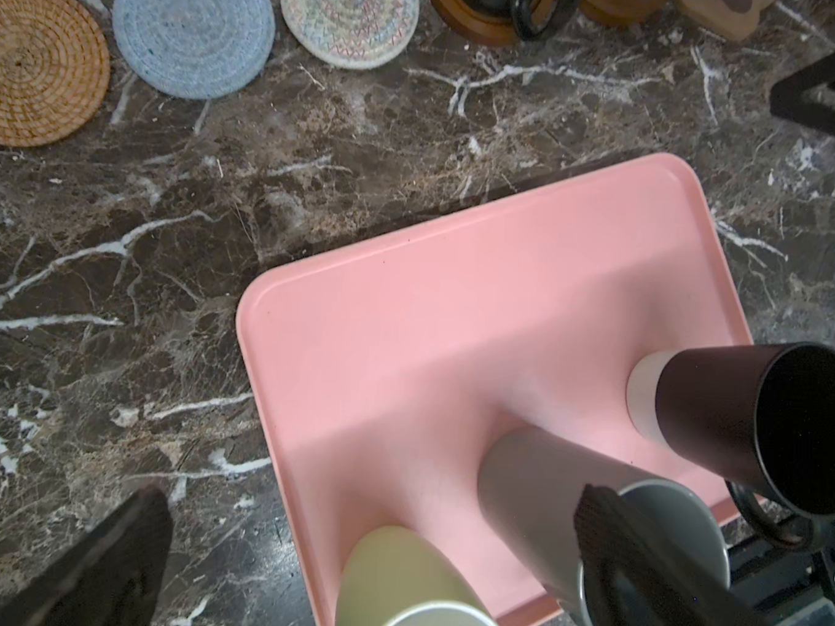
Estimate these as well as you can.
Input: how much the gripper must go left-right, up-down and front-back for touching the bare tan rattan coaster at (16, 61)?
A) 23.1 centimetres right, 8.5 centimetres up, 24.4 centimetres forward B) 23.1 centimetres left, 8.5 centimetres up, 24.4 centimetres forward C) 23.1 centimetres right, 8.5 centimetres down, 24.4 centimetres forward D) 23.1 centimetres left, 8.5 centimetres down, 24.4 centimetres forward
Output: B
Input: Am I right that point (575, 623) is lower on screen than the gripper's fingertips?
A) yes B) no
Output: A
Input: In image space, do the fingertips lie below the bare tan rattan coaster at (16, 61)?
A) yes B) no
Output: A
